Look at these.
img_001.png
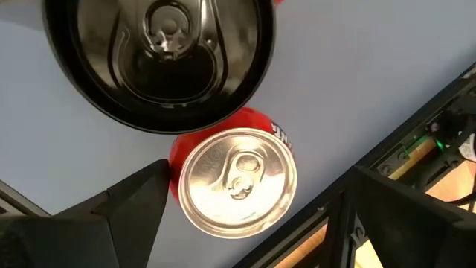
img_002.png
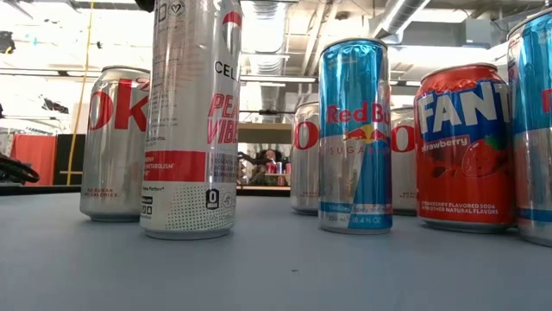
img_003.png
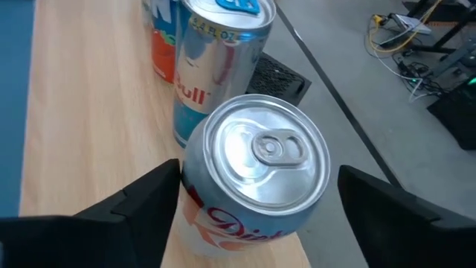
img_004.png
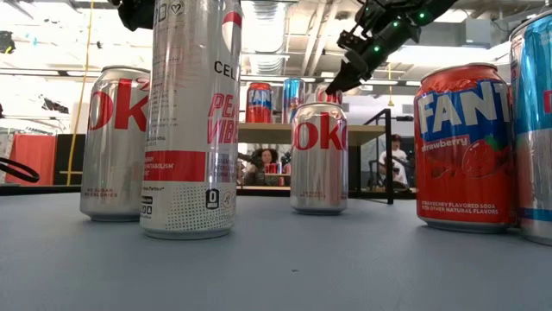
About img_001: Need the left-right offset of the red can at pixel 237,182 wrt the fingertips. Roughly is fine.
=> Left by 12 mm.
